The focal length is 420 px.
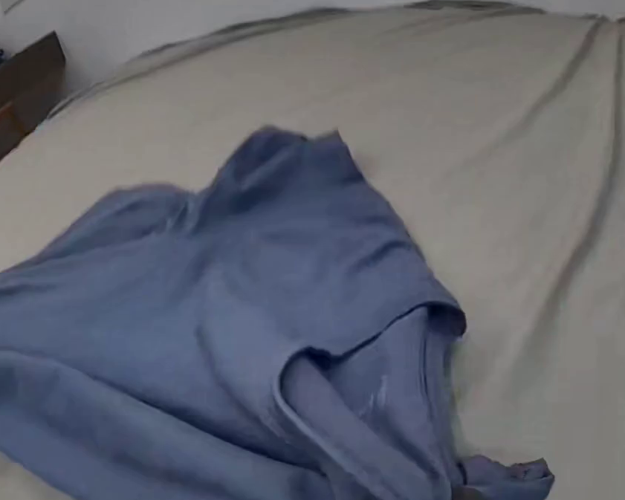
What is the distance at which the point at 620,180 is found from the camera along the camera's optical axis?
1.059 ft

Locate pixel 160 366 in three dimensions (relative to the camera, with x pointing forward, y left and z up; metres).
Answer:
(0.242, 0.094, -0.066)

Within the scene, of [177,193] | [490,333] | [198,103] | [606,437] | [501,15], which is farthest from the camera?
[501,15]

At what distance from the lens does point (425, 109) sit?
493 millimetres

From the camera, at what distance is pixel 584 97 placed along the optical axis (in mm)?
460

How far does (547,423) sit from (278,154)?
0.319m

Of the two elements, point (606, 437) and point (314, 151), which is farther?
point (314, 151)

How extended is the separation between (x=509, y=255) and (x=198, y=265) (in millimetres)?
235

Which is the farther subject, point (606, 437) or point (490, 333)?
point (490, 333)

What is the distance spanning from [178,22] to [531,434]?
1.496 meters

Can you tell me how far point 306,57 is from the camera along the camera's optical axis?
2.540 feet

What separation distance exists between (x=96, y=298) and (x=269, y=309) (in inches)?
6.84

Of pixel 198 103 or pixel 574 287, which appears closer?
pixel 574 287

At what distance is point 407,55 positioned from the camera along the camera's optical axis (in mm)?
678

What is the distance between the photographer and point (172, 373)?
23.5cm

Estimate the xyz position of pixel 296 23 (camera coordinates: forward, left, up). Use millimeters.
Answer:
(1070, 73, 614)

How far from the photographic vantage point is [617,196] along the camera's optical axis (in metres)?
0.307

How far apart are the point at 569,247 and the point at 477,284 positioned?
8.3cm

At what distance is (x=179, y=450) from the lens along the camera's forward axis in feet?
0.632

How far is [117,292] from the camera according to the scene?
0.327 metres

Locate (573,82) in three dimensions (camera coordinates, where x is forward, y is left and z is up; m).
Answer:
(0.502, -0.352, 0.260)

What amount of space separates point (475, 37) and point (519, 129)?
0.421 m

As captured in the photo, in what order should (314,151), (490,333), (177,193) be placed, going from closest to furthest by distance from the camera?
1. (490,333)
2. (314,151)
3. (177,193)
